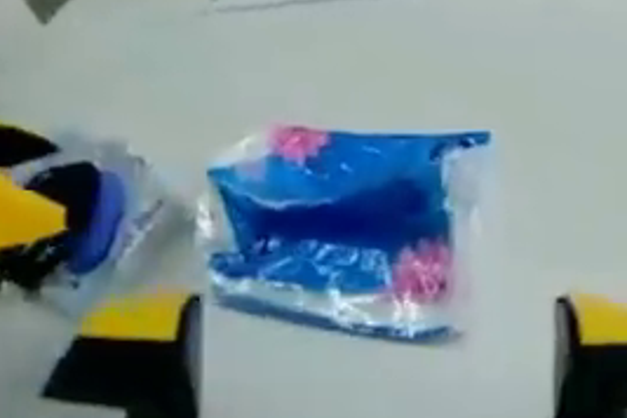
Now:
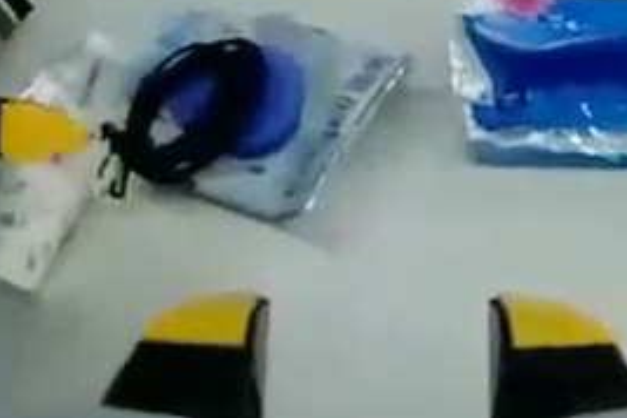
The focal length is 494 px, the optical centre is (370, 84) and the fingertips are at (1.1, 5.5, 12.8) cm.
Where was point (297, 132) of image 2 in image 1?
[105, 258]
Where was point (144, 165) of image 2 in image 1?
[9, 269]
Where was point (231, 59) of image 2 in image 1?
[73, 185]
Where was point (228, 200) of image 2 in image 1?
[59, 307]
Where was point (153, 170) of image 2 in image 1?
[17, 273]
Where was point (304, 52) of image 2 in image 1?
[128, 182]
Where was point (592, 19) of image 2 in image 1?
[356, 163]
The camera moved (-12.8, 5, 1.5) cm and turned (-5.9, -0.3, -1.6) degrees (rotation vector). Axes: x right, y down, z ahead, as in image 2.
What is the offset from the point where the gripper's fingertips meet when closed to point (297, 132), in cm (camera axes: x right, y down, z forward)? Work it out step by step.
Same point in image 1: (105, 258)
Lens distortion: too large to triangulate
Depth ≈ 25.9 cm
Right of the camera = (x - centre x) × depth / focal length = (297 - 370) × 25.9 / 494 = -3.8 cm
Down from the camera = (y - centre y) × depth / focal length = (132 - 84) × 25.9 / 494 = 2.5 cm
From the fingertips = (right, down, depth) - fingertips = (-3.8, 2.5, 25.9) - (1.1, 5.5, 12.8) = (-4.9, -3.0, 13.1) cm
If I closed now, would that point be between the fingertips? no
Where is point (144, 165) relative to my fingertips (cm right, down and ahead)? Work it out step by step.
Same point in image 1: (9, 269)
Lens distortion: too large to triangulate
Depth ≈ 26.9 cm
Right of the camera ≈ -13.5 cm
Down from the camera ≈ 4.8 cm
From the fingertips = (right, down, depth) - fingertips = (-13.5, 4.8, 26.9) - (1.1, 5.5, 12.8) = (-14.6, -0.7, 14.1) cm
If I closed now, would that point be between the fingertips? no
